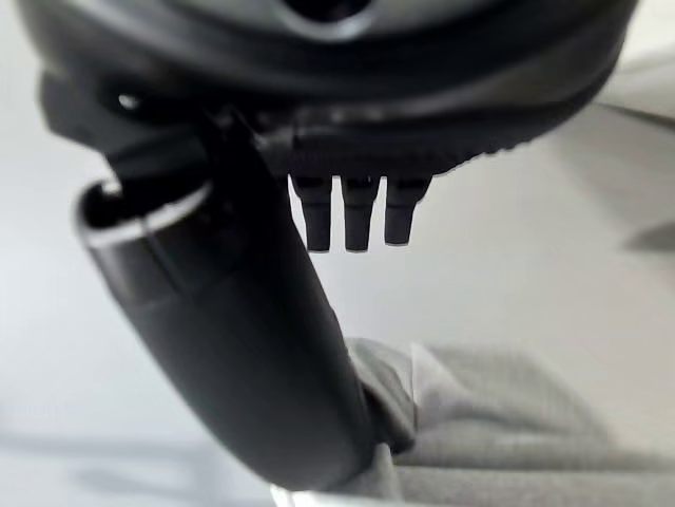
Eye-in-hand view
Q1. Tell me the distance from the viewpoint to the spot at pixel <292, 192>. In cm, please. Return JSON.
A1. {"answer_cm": 18.9}

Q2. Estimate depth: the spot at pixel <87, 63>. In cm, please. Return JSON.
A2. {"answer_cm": 4.9}

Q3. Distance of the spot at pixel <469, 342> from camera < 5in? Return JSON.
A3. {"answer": false}

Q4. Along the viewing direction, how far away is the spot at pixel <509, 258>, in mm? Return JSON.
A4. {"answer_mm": 235}

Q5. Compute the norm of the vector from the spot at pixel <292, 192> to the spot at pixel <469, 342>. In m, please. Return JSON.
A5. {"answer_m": 0.150}

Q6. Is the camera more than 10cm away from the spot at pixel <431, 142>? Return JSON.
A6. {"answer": false}

